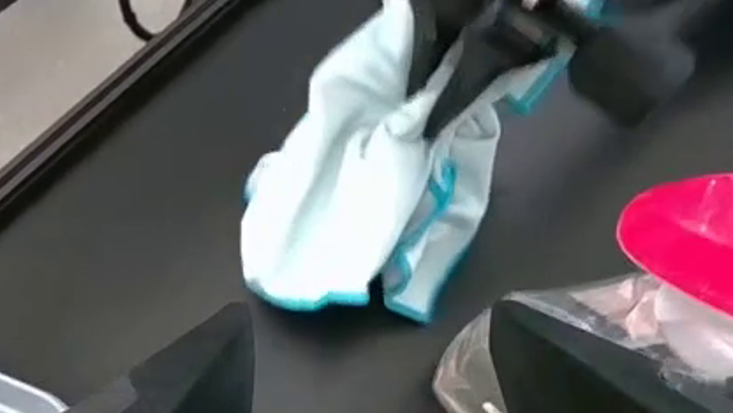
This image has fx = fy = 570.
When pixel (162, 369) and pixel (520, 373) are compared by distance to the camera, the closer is pixel (162, 369).
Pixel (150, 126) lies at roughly 17.7 in from the camera.
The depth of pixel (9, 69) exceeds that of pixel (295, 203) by 44.7 in.
